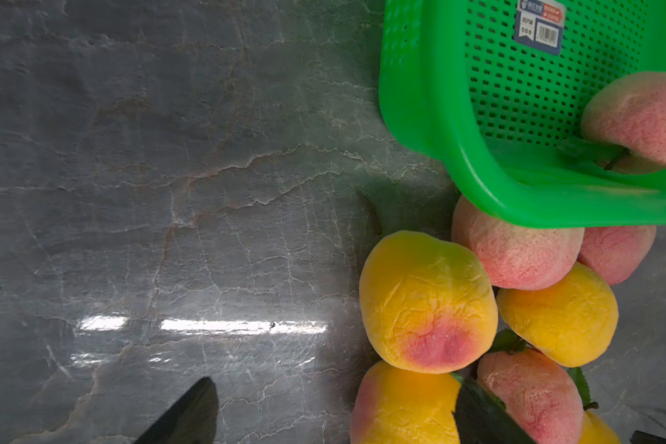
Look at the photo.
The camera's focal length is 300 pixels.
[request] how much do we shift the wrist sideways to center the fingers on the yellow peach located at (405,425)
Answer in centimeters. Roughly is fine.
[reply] My estimate is 4 centimeters right.
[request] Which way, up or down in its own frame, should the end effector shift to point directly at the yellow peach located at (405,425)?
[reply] It's down.
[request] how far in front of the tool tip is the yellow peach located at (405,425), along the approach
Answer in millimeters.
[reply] Looks like 40 millimeters.
